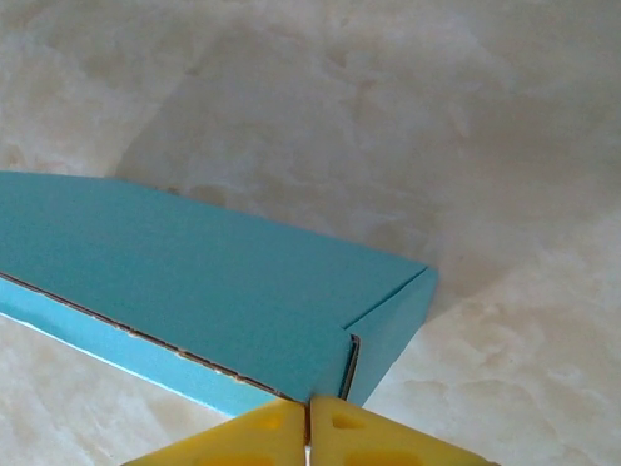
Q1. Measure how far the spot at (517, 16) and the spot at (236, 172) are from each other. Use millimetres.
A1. Around 153 mm, point to point.

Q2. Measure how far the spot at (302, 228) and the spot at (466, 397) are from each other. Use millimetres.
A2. Around 109 mm, point to point.

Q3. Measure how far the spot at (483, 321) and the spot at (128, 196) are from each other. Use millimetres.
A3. Around 174 mm, point to point.

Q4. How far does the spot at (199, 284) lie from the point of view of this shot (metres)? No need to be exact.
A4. The depth is 0.13 m.

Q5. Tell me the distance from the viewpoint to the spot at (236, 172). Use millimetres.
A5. About 264 mm from the camera.

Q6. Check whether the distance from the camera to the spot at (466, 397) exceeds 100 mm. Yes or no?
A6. Yes.

